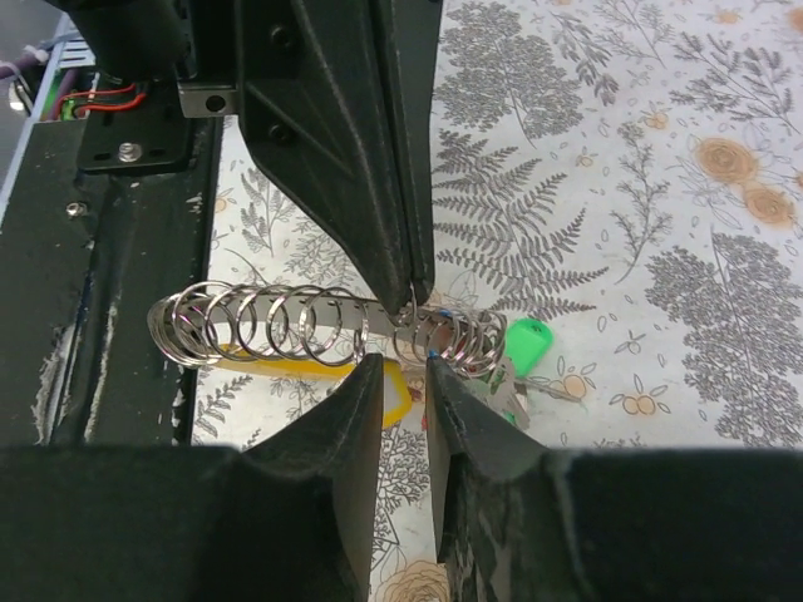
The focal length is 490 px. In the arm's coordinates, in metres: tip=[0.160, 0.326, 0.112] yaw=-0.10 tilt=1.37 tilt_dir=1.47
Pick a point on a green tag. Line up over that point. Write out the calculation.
Green tag: at (528, 339)
Where the gripper would land: (406, 445)
Offset right in the picture ≈ 0.063 m
Offset up in the picture ≈ 0.051 m
Picture right, in the arm's axes = (cos(yaw), sin(yaw)) = (cos(-0.10), sin(-0.10)) = (0.995, -0.100)
Picture up, in the arm's axes = (-sin(yaw), cos(yaw)) = (0.100, 0.995)
Move = offset right × picture right + offset up × picture up = 0.063 × (0.995, -0.100) + 0.051 × (0.100, 0.995) = (0.068, 0.044) m
Target = tip + move = (0.160, 0.326) + (0.068, 0.044) = (0.228, 0.370) m
Distance to move = √(0.068² + 0.044²) = 0.081 m
Lined up before moving (within 0.02 m)? 0.081 ≥ 0.02, so no
